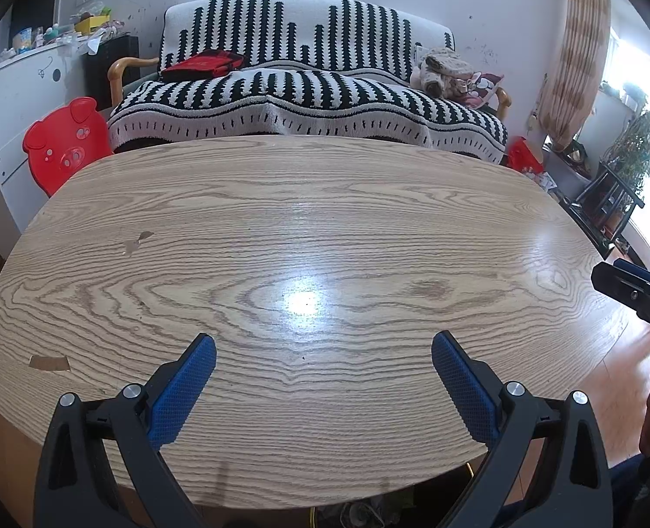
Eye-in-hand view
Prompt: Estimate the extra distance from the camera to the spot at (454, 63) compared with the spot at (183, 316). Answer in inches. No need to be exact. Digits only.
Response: 26

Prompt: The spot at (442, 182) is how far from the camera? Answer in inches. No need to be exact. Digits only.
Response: 16

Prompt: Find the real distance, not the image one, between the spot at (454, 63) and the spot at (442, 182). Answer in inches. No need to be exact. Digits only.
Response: 38

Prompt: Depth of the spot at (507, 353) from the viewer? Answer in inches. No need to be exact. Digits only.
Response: 8

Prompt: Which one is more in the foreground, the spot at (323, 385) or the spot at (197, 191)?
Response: spot at (323, 385)

